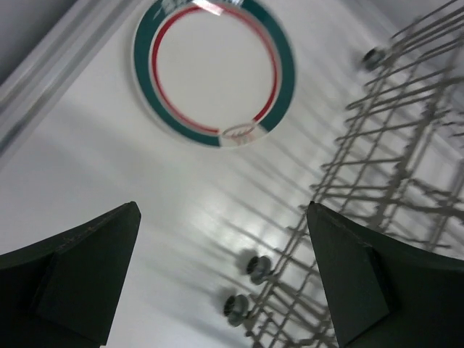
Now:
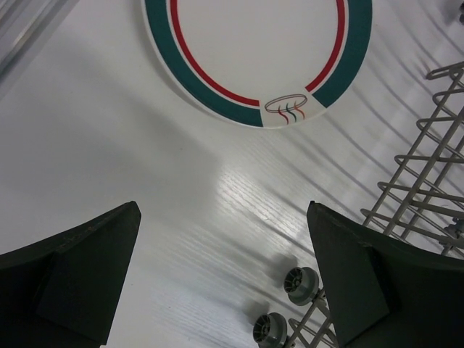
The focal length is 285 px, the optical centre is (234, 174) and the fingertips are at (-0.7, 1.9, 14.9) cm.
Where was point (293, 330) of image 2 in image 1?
[254, 304]
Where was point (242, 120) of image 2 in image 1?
[206, 143]
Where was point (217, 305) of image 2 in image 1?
[195, 293]
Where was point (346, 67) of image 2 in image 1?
[282, 104]
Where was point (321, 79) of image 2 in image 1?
[264, 112]
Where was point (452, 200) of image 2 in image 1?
[370, 192]
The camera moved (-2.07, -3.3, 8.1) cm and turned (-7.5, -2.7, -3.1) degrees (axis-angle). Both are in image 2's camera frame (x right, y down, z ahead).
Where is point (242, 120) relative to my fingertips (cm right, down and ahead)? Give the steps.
Match in image 1: (206, 143)
Lens distortion: small
Corrected for the turn = (206, 143) rotated by (7.5, 2.7, 3.1) degrees = (222, 104)
Disparity in x = 222 − 242 = -20 px
Pixels from centre = 222 − 234 = -12 px
Depth = (focal length × move right − pixels from centre × move ahead) / disparity = (285 × (-2.07) − (-12) × 8.1) / (-20) = (-589.95 − (-97.2)) / (-20) = -492.75 / (-20) = 24.6 cm
Right of the camera = (x − centre x) × depth / focal length = (242 − 234) × 24.6 / 285 = 0.7 cm
Down from the camera = (y − centre y) × depth / focal length = (120 − 174) × 24.6 / 285 = -4.7 cm
From the fingertips = (right, down, depth) − fingertips = (0.7, -4.7, 24.6) − (-0.7, 1.9, 14.9) = (1.4, -6.6, 9.7) cm
Would closing now pinch that exact spot? no
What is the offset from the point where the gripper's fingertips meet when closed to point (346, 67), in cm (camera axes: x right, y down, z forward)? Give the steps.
Match in image 1: (282, 104)
Lens distortion: small
Corrected for the turn = (282, 104) rotated by (7.5, 2.7, 3.1) degrees = (303, 65)
Disparity in x = 303 − 346 = -43 px
Pixels from centre = 303 − 234 = 69 px
Depth = (focal length × move right − pixels from centre × move ahead) / disparity = (285 × (-2.07) − 69 × 8.1) / (-43) = (-589.95 − 558.9) / (-43) = -1148.85 / (-43) = 26.7 cm
Right of the camera = (x − centre x) × depth / focal length = (346 − 234) × 26.7 / 285 = 10.5 cm
Down from the camera = (y − centre y) × depth / focal length = (67 − 174) × 26.7 / 285 = -10.0 cm
From the fingertips = (right, down, depth) − fingertips = (10.5, -10.0, 26.7) − (-0.7, 1.9, 14.9) = (11.2, -11.9, 11.8) cm
Would closing now pinch that exact spot? no
